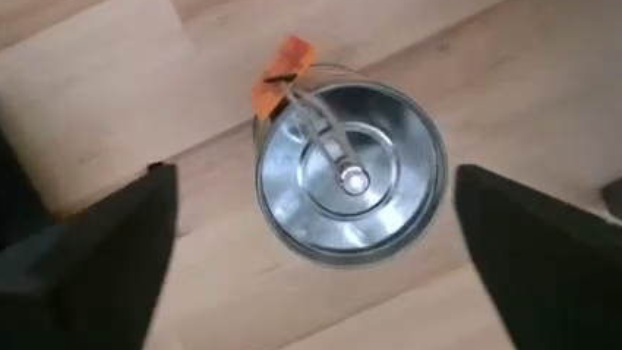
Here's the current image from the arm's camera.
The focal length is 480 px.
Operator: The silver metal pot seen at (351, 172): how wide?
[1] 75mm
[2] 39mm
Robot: [1]
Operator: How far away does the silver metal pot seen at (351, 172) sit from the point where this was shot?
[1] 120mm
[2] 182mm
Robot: [2]
